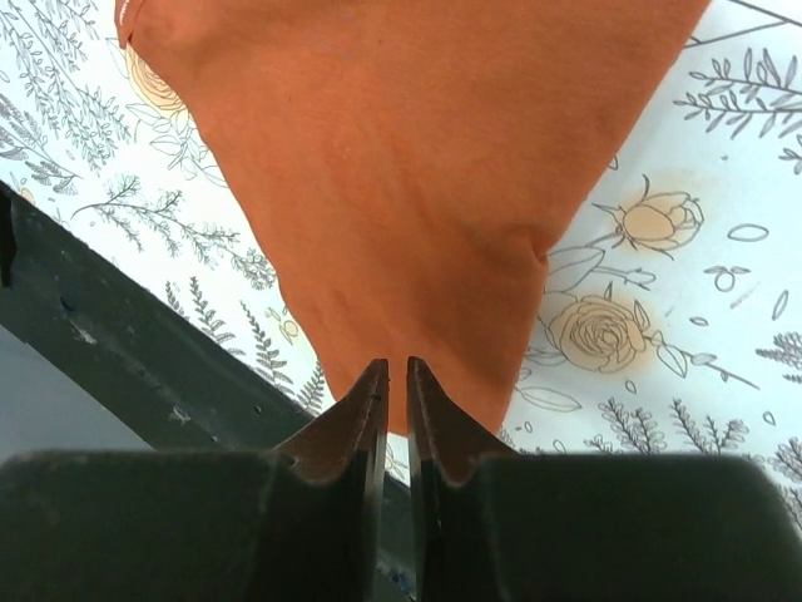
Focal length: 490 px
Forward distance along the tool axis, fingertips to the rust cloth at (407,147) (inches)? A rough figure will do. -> It's 2 inches.
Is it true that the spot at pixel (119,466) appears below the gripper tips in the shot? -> Yes.
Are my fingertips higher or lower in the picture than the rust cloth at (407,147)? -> In the picture, the fingertips appear lower than the rust cloth at (407,147).
